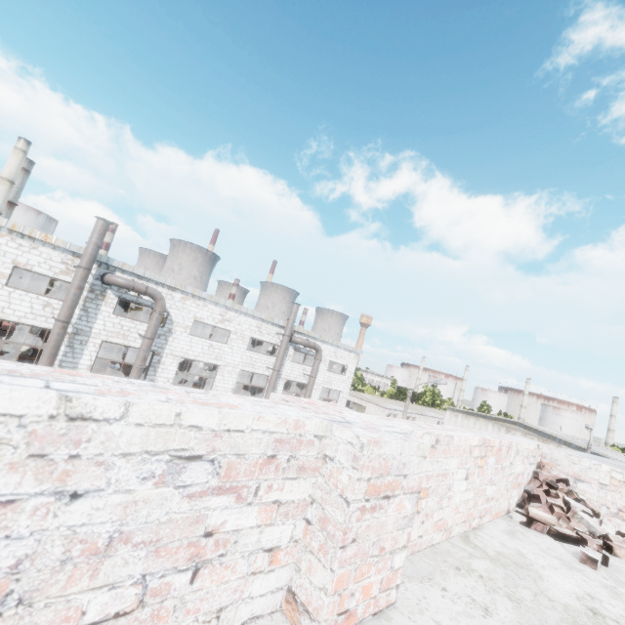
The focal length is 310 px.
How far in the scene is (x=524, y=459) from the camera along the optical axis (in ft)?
12.4

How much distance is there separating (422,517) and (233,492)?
63.5 inches

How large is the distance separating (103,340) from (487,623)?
66.0ft

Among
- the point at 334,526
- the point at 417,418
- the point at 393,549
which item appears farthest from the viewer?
the point at 417,418

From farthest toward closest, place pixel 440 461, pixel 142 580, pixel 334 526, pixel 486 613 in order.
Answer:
pixel 440 461 > pixel 486 613 > pixel 334 526 > pixel 142 580

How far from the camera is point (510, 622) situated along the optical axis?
1685 mm

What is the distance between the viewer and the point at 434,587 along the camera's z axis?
1.80m

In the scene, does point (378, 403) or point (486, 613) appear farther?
point (378, 403)

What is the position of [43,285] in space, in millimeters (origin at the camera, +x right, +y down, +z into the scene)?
(-52571, -5248, 61062)

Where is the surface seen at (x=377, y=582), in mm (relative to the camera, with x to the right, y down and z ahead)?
(300, 1245, 1441)

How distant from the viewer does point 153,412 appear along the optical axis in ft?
3.02

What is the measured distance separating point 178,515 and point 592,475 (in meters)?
5.15

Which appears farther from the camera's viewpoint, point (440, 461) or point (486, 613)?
point (440, 461)

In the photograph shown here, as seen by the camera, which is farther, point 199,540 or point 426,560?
point 426,560

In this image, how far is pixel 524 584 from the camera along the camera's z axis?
212 cm

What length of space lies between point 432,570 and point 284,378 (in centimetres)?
2459

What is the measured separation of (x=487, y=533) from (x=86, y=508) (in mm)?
3270

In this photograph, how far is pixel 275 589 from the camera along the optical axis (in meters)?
1.30

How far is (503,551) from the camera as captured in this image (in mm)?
2531

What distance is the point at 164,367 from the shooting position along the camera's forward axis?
1962 centimetres

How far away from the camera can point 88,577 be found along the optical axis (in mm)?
846

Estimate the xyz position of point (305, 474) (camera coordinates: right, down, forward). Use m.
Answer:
(-0.03, 0.70, 1.35)

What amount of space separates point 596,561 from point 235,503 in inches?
136
